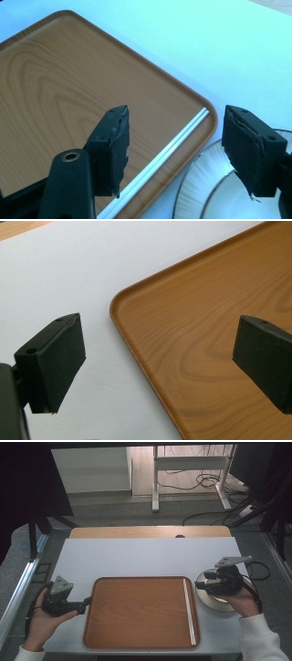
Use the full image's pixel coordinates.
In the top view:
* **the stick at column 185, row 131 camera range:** 227 millimeters
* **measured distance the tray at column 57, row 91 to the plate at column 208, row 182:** 238 millimeters
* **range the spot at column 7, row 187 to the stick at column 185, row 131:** 211 millimeters
